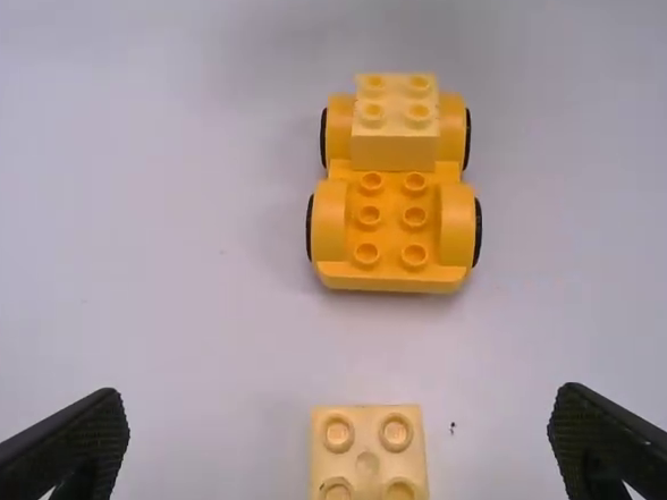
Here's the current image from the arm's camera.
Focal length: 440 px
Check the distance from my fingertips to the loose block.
approx. 3.4 cm
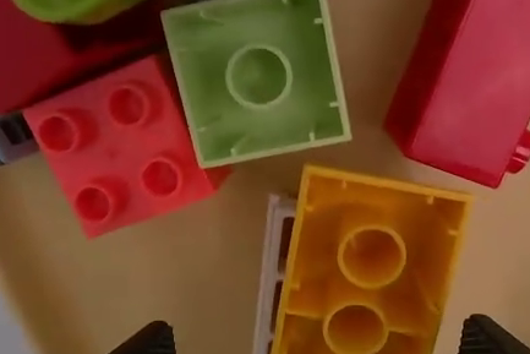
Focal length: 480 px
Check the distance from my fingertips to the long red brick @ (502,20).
approx. 7.0 cm
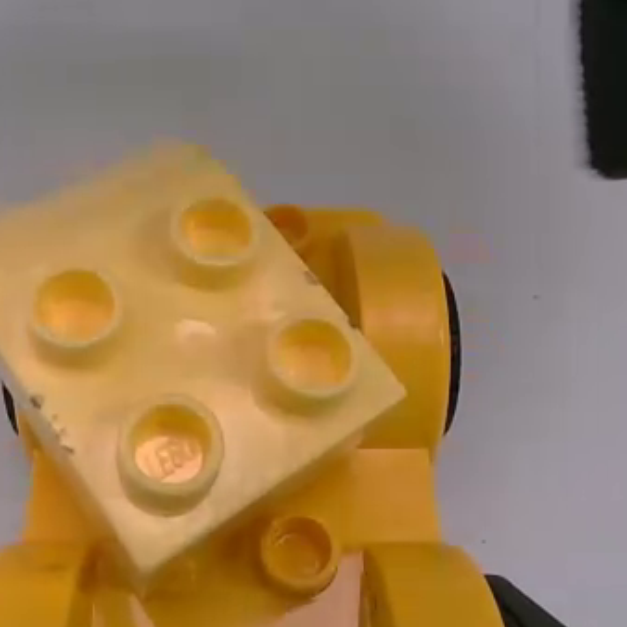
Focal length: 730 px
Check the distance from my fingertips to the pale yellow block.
approx. 4.1 cm
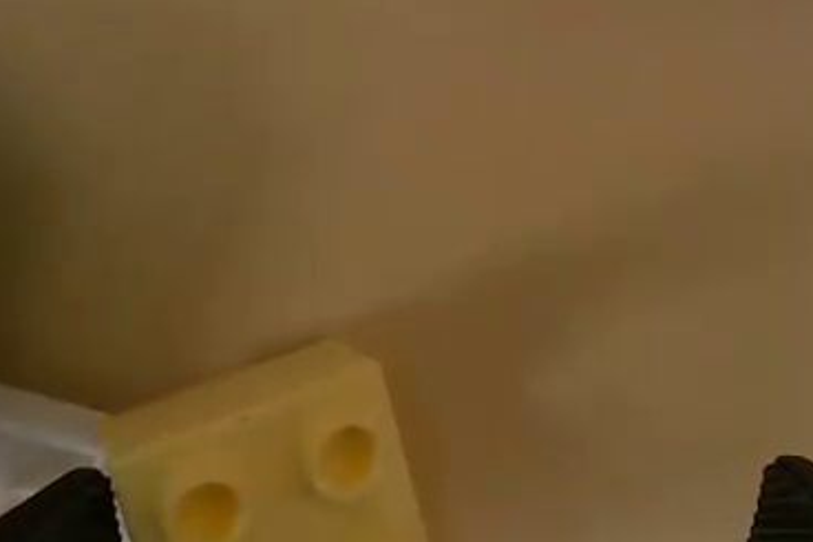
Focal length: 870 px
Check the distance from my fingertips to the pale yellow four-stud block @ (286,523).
approx. 1.8 cm
